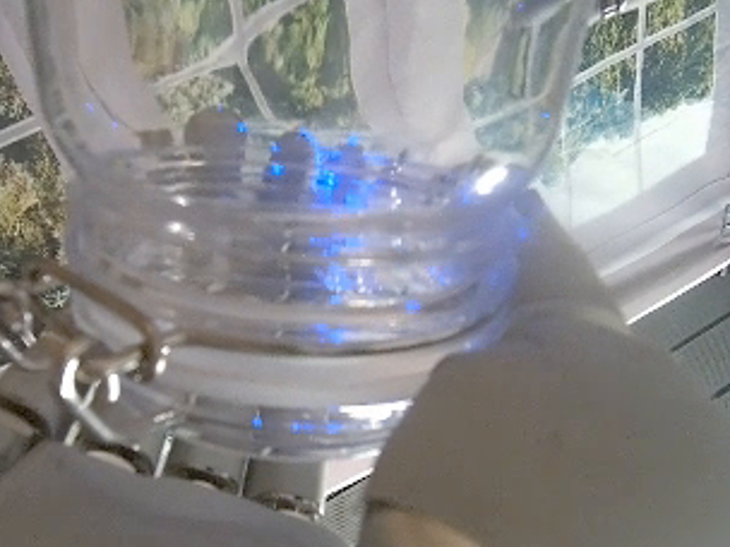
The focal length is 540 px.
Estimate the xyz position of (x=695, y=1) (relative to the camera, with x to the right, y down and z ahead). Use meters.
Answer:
(0.425, -0.324, 0.848)

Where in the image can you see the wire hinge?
[61,358]

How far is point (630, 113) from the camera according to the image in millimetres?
857

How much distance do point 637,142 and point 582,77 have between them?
157 millimetres

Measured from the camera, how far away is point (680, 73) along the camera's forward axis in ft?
2.888

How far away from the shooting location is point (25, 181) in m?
0.495

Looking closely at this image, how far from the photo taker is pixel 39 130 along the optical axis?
49.1cm

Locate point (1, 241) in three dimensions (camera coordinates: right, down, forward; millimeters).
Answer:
(-366, -31, 498)

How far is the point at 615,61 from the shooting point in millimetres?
814

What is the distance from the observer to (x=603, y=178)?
874 millimetres

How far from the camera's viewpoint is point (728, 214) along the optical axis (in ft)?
3.472

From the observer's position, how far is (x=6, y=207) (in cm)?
49.3
